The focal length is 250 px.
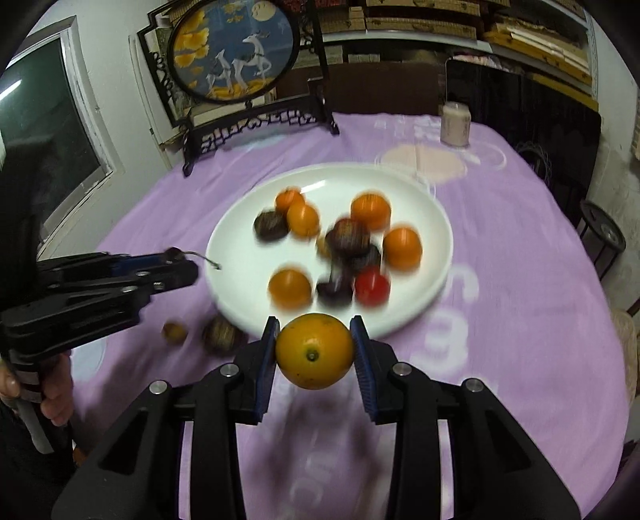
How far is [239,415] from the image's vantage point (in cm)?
6.1

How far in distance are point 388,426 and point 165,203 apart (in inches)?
20.43

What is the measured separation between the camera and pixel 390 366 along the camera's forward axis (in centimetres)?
8.0

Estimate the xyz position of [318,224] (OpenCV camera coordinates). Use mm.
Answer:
(2, -40, 264)

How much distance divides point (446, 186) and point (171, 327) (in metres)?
0.39

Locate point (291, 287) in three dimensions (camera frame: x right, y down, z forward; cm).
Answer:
(-2.0, 2.1, 19.5)

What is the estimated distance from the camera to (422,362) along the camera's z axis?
0.17 metres

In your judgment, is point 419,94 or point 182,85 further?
point 419,94

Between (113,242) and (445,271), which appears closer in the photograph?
(445,271)

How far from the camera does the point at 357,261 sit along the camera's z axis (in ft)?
0.69

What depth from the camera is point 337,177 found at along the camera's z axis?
32.5cm

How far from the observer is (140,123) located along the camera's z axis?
0.97 meters

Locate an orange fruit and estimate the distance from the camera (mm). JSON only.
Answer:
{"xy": [314, 351], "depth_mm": 93}

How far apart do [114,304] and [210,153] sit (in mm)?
600

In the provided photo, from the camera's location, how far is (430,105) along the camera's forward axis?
2.938 ft

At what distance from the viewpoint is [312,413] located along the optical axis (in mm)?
157

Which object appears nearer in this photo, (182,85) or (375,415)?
(375,415)

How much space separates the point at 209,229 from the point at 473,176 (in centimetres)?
41.5
